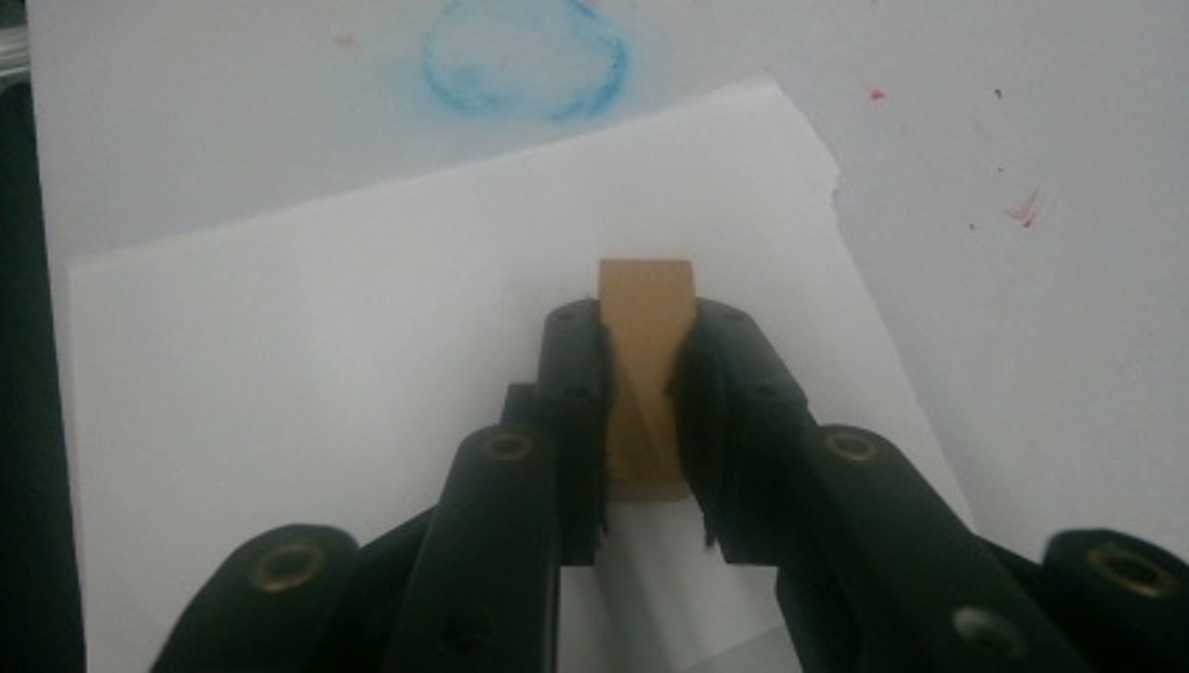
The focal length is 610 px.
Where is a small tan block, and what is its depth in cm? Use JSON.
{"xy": [646, 349], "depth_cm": 9.4}
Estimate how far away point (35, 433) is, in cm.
10.7
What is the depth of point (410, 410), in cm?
11.0
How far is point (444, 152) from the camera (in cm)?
13.2
